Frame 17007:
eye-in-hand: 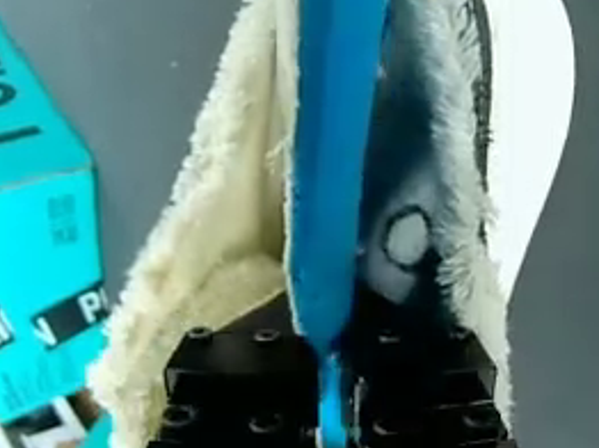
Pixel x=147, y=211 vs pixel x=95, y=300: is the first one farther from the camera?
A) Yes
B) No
B)
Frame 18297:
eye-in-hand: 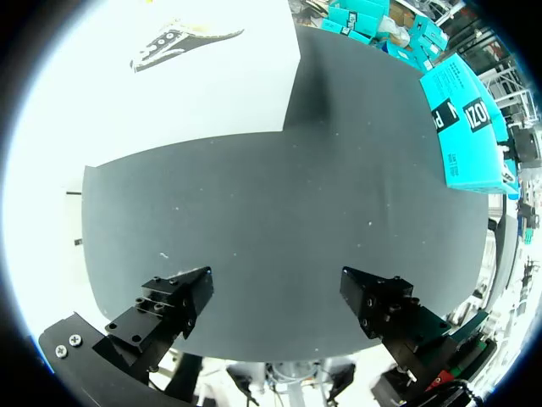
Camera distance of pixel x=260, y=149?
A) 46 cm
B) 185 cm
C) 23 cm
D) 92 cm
C)
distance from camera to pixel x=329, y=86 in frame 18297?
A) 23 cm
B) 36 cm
A)
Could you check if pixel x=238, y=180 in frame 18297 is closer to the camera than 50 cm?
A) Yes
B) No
A)
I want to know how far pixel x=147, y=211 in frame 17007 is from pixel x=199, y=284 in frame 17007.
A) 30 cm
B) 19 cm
B)
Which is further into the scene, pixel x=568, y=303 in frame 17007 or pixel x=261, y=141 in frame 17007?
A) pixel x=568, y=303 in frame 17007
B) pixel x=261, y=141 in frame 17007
A)
